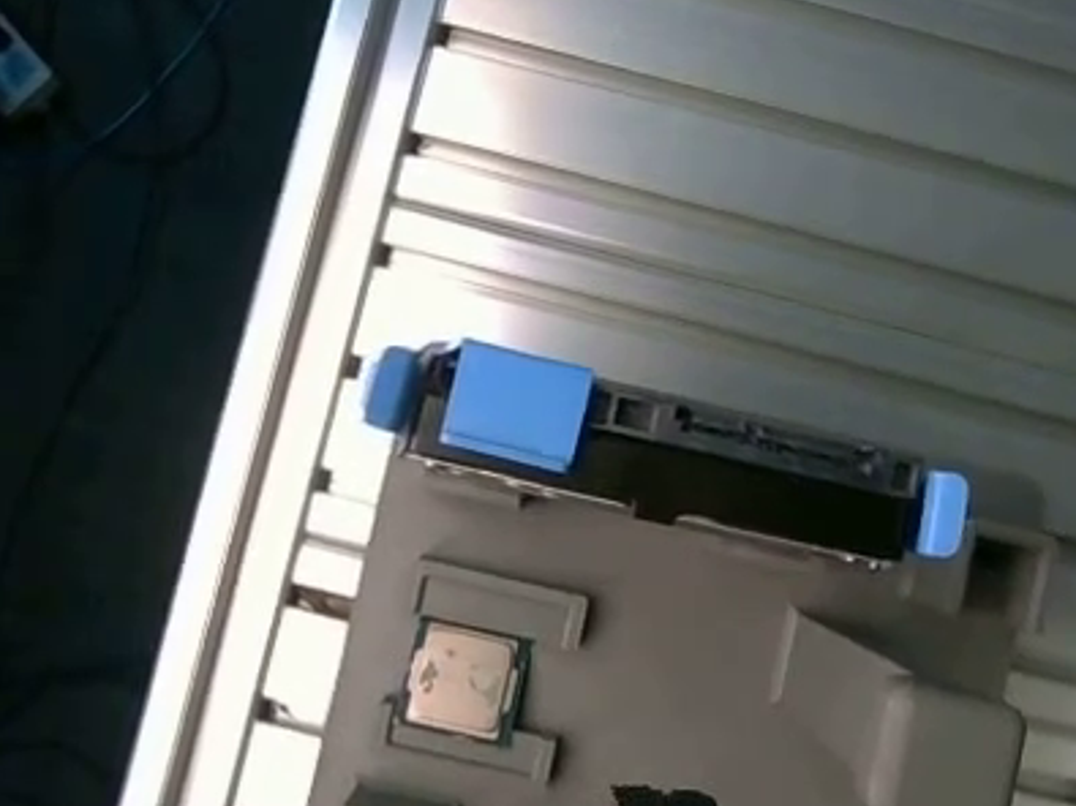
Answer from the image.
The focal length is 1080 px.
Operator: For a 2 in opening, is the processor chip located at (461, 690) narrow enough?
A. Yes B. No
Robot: A
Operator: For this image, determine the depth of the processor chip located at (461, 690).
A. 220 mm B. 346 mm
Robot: B
